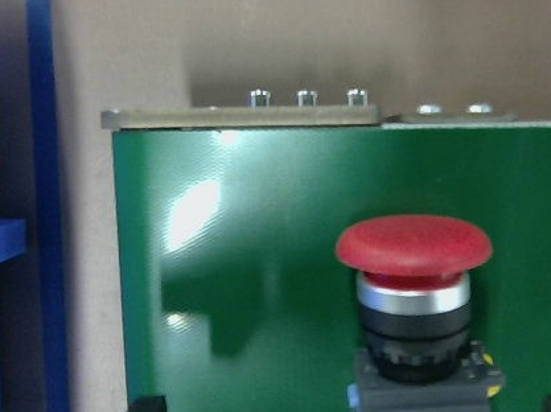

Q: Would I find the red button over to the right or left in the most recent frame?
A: right
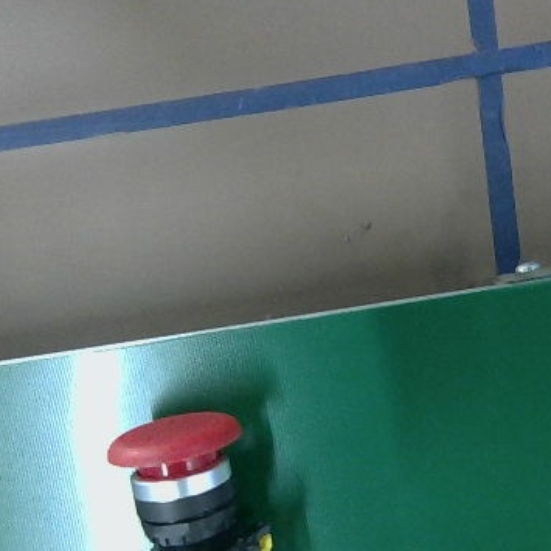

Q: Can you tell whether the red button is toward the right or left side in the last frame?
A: left
